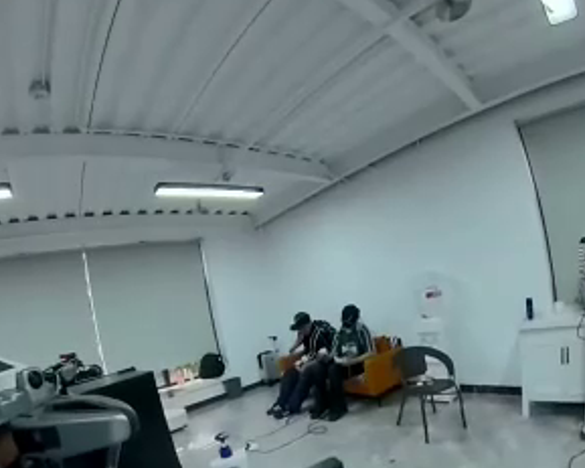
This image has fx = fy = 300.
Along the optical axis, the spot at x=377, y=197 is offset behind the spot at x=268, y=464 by 1.6 m.
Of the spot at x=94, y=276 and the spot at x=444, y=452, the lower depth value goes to the spot at x=444, y=452.
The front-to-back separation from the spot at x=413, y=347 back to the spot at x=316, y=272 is 1.8 m.
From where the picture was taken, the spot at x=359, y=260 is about 3.6 m away.
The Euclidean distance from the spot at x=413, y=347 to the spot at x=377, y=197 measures 1.8 m.
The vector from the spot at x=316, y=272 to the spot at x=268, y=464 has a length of 2.6 m.
